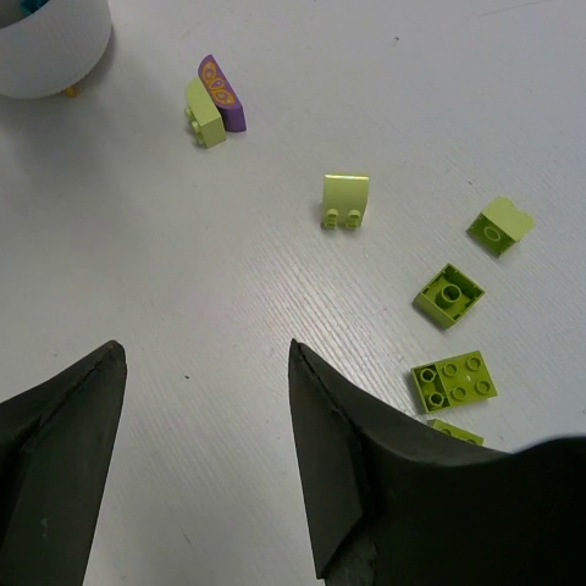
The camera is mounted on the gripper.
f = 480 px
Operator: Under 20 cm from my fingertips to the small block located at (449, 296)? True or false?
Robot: False.
